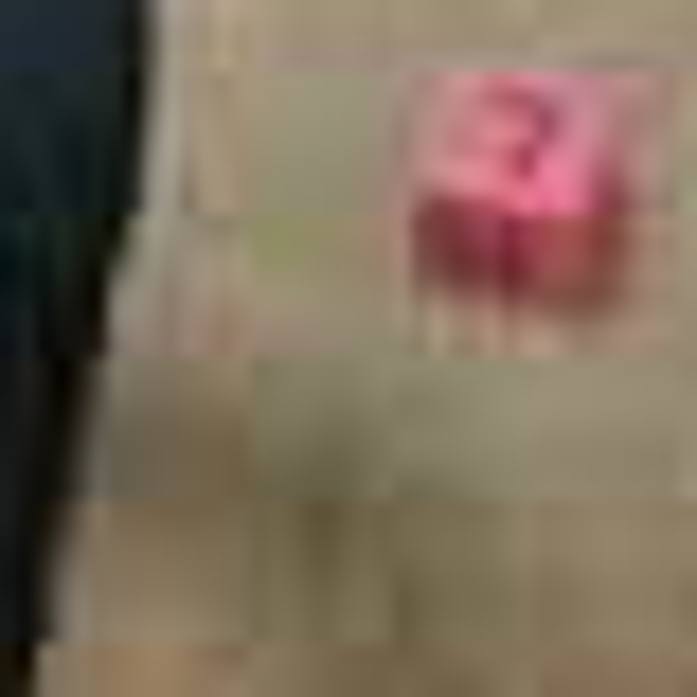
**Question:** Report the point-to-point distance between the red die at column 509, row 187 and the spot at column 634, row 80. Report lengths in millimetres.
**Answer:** 77

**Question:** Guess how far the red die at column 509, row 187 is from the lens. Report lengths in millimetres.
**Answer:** 367

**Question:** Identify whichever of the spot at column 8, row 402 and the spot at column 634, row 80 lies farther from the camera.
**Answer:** spot at column 634, row 80

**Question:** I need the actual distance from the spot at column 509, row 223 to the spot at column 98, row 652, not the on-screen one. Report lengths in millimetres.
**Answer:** 113

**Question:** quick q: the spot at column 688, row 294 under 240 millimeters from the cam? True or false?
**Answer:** false

